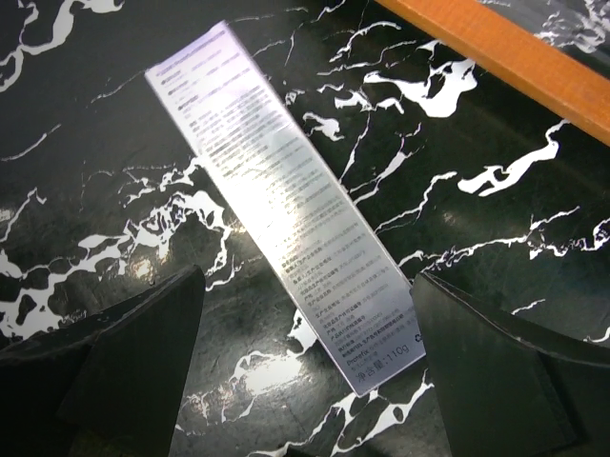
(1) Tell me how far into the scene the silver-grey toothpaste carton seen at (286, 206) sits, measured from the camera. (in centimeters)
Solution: 15.6 centimeters from the camera.
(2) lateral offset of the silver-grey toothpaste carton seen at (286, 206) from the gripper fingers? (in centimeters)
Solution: That's 0.7 centimeters left.
